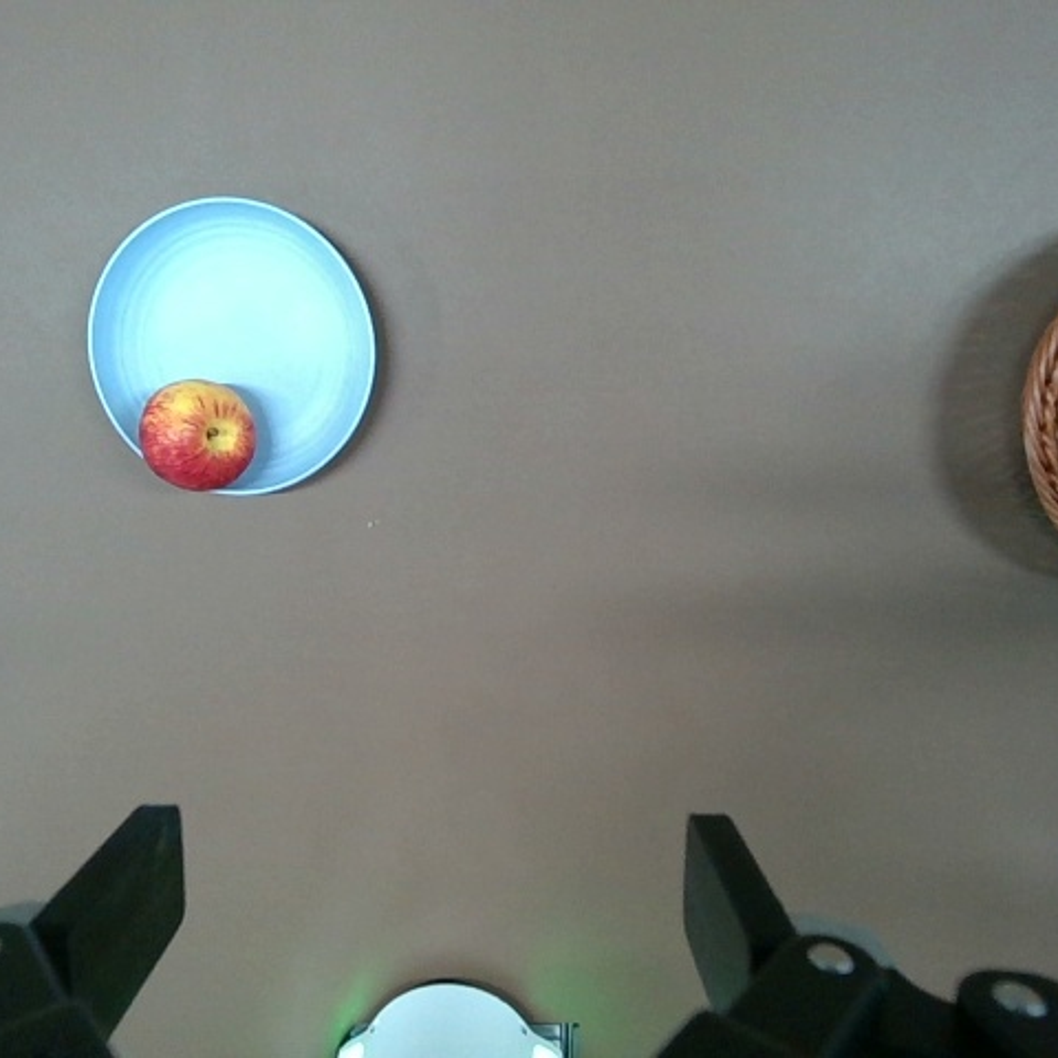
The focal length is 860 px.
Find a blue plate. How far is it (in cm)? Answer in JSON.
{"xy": [225, 292], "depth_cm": 59.0}
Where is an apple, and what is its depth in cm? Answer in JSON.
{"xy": [197, 424], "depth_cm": 56.0}
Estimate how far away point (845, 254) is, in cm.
57.9
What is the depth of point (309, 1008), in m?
0.712
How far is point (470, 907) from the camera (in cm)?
68.8
